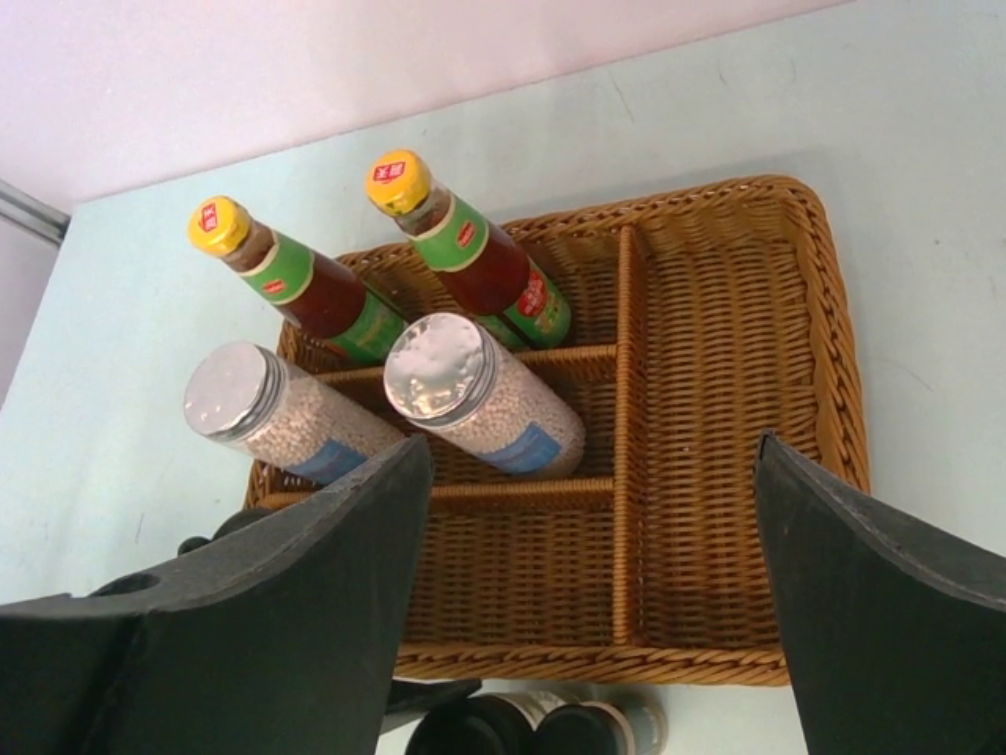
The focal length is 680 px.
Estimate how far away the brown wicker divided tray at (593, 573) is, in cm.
41.1
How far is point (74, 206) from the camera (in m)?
0.797
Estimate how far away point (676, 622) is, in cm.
39.7
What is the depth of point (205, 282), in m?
0.664
